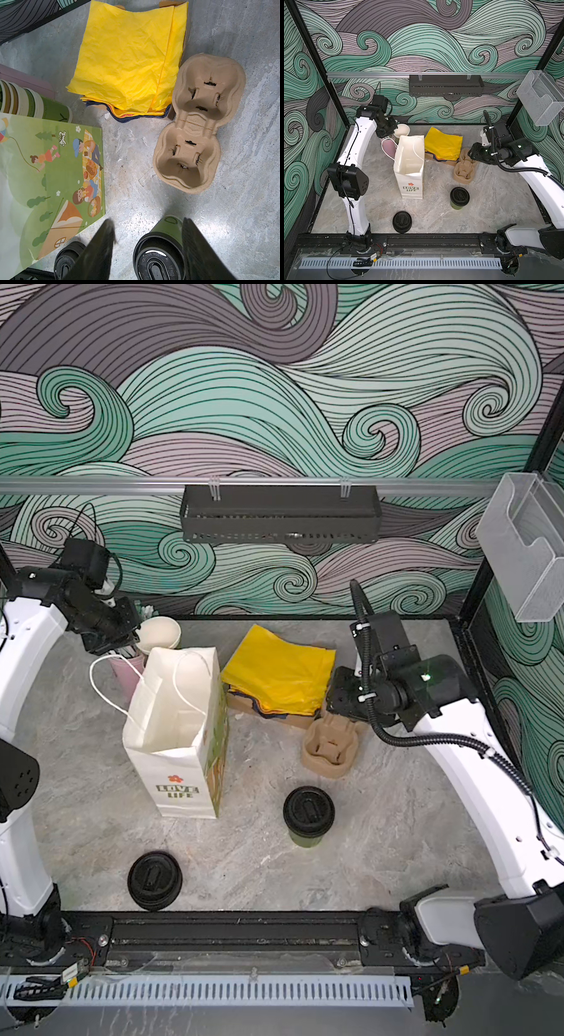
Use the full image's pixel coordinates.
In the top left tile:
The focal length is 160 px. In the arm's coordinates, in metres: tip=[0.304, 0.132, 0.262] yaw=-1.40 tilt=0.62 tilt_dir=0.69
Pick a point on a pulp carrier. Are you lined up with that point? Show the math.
Pulp carrier: at (195, 125)
Spot straight below the gripper: (181, 176)
Offset right in the picture: about 0.023 m
Offset up in the picture: about 0.081 m
Picture right, in the arm's axes = (cos(yaw), sin(yaw)) = (cos(-1.40), sin(-1.40)) = (0.170, -0.985)
Picture up, in the arm's axes = (-sin(yaw), cos(yaw)) = (0.985, 0.170)
Move = offset right * picture right + offset up * picture up = 0.023 * (0.170, -0.985) + 0.081 * (0.985, 0.170) = (0.084, -0.009) m
Goal = tip + move = (0.304, 0.132) + (0.084, -0.009) = (0.388, 0.123) m
Distance to move = sqrt(0.084^2 + (-0.009)^2) = 0.084 m
Lined up (within 0.02 m)? 0.084 >= 0.02, so no
